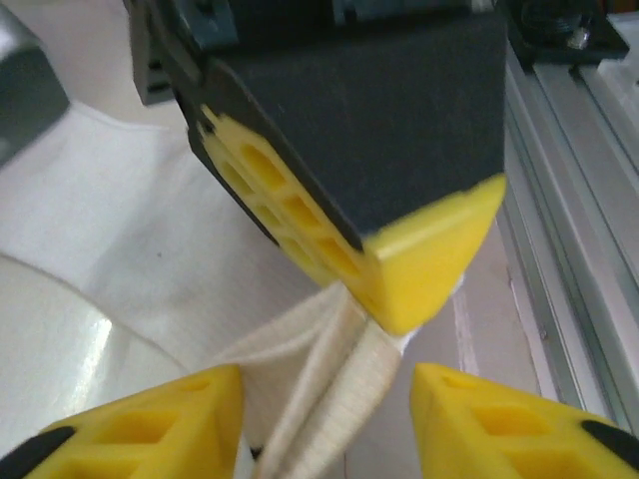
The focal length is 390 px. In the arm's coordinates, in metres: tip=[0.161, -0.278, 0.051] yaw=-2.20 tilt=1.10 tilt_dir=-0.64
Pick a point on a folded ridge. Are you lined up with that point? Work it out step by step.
Folded ridge: pixel (334, 379)
Where the gripper would land if it went straight down: (326, 384)
Gap right in the picture ≈ 0.002 m
Gap up in the picture ≈ -0.002 m
Picture right, in the arm's axes = (cos(yaw), sin(yaw)) = (cos(-2.20), sin(-2.20)) = (-0.589, -0.808)
Picture up, in the arm's axes = (-sin(yaw), cos(yaw)) = (0.808, -0.589)
Move = gap right × picture right + gap up × picture up = 0.002 × (-0.589, -0.808) + (-0.002) × (0.808, -0.589) = (-0.003, 0.000) m
Goal = tip + move = (0.161, -0.278) + (-0.003, 0.000) = (0.158, -0.278) m
Length of the move = √((-0.003)² + 0.000²) = 0.003 m
Lined up (within 0.02 m)? 0.003 < 0.02, so yes
